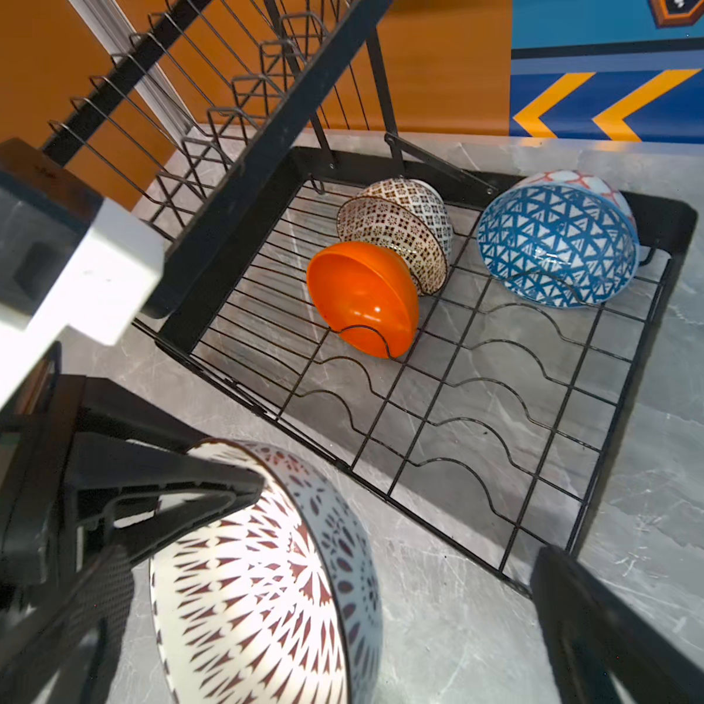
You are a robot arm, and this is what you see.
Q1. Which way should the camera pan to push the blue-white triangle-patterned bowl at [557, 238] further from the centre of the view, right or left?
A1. left

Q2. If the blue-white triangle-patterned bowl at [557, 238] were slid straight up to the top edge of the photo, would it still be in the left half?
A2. no

